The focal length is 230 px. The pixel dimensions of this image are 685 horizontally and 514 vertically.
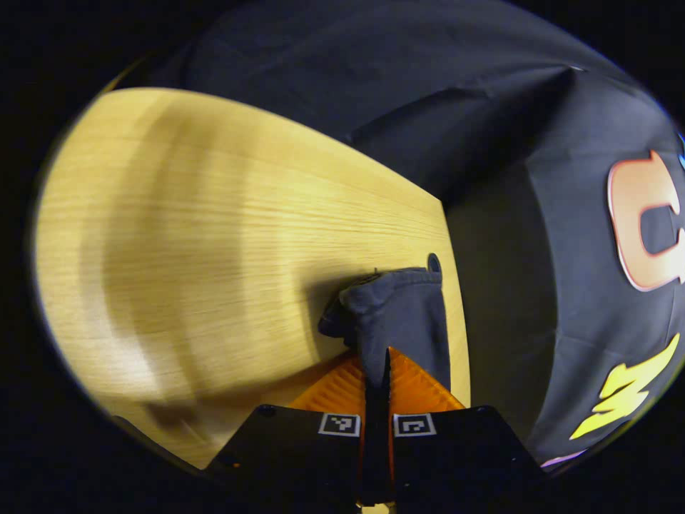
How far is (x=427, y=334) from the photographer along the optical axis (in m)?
0.202

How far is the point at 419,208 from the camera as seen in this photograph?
0.304 meters

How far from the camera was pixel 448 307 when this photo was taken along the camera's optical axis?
1.036 feet

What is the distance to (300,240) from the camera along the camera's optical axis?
131mm

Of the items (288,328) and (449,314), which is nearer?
(288,328)

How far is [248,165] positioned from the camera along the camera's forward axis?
0.364 ft

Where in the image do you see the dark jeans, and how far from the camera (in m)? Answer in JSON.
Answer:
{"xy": [396, 318], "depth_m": 0.169}

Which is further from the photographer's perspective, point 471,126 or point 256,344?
point 471,126

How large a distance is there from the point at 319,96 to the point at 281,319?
1.566ft

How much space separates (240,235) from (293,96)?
45.6 cm

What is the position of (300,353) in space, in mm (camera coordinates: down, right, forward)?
(58, -25, 111)

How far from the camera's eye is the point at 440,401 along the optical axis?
0.073 meters

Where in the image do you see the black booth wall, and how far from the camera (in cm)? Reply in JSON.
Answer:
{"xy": [571, 235], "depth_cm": 22.0}

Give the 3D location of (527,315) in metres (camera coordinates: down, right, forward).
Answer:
(0.114, 0.304, 0.276)

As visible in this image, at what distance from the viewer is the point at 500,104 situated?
0.275m

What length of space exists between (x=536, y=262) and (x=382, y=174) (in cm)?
28.6

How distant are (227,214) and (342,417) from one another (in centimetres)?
10.8

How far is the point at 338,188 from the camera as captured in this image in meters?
0.170

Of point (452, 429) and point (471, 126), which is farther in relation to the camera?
point (471, 126)
